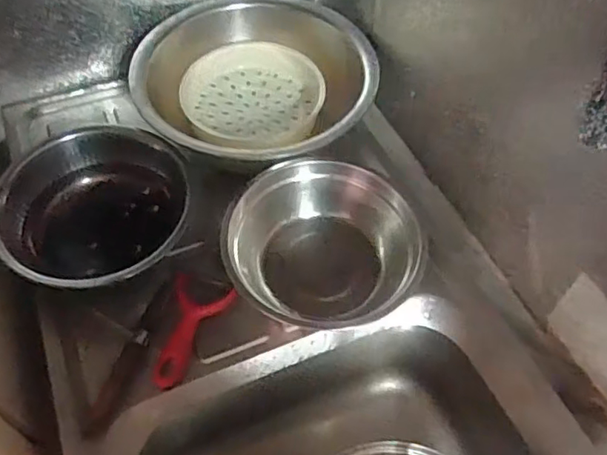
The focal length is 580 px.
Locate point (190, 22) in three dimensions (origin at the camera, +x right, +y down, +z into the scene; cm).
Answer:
(-17.0, -30.9, 85.7)

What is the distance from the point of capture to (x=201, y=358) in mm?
666

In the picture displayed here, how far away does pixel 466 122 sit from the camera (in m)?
0.694

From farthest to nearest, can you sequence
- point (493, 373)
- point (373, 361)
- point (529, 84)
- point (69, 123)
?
point (69, 123)
point (373, 361)
point (493, 373)
point (529, 84)

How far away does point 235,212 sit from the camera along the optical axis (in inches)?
27.21

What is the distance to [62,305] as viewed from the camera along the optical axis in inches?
26.57

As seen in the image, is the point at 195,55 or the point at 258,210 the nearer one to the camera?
the point at 258,210

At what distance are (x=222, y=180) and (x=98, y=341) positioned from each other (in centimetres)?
25.7

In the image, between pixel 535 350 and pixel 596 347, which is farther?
pixel 535 350

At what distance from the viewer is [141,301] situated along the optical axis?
709 millimetres

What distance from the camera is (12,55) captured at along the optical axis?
0.830 metres

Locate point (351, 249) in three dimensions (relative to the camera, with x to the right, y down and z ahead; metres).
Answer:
(0.062, 0.028, 0.754)

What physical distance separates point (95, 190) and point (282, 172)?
256 millimetres

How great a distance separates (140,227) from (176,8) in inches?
14.41

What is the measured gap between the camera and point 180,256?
741 millimetres

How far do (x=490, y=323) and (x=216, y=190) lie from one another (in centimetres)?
38.4

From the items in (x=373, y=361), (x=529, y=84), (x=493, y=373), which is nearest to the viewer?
(x=529, y=84)

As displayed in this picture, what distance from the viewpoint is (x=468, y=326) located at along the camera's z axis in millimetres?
706

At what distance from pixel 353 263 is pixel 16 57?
579 millimetres

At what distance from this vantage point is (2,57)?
827 millimetres

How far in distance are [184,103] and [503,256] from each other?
1.690ft

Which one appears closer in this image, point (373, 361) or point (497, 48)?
point (497, 48)

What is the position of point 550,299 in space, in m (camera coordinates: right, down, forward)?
(0.274, 0.080, 0.655)
